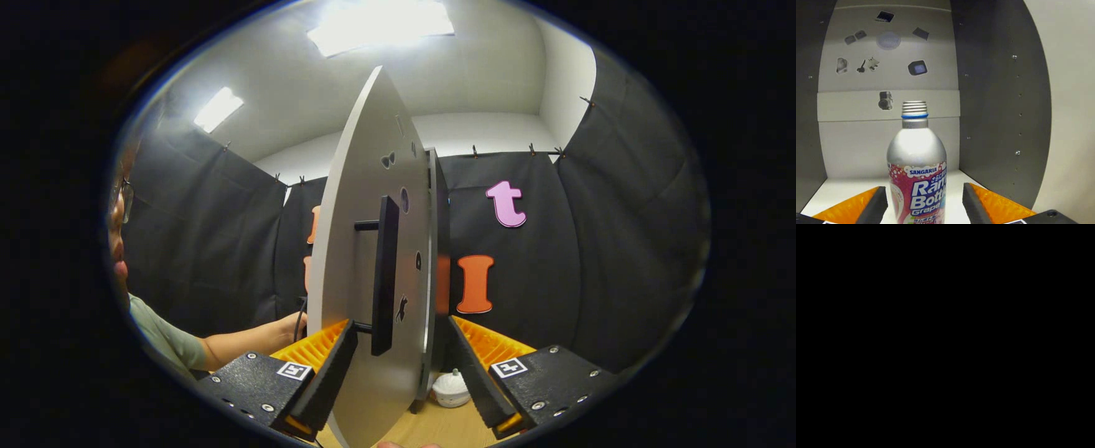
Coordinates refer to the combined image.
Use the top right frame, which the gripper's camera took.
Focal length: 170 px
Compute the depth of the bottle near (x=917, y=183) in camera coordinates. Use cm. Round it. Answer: The camera is 13 cm from the bottle near (x=917, y=183).
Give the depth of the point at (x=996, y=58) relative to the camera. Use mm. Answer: Estimated at 238 mm.
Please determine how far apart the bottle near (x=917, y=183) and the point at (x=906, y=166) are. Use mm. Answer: About 20 mm, straight-line.
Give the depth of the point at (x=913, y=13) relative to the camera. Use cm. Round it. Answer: It's roughly 36 cm from the lens.
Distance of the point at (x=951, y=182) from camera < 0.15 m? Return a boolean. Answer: false
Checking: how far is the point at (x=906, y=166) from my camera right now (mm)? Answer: Approximately 128 mm.
